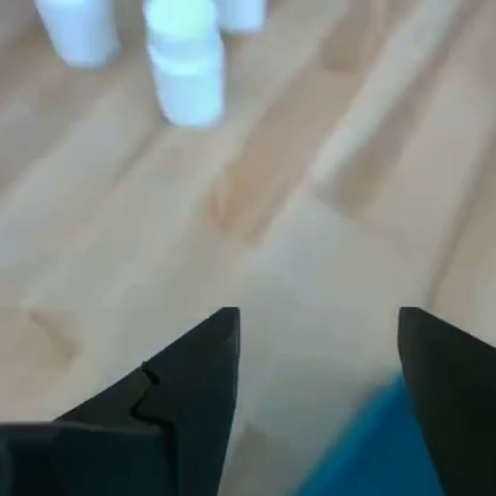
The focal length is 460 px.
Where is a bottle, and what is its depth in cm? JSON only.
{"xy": [185, 49], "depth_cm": 23.3}
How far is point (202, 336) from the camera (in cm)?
8.9
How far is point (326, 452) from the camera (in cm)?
22.8
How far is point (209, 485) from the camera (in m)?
0.081
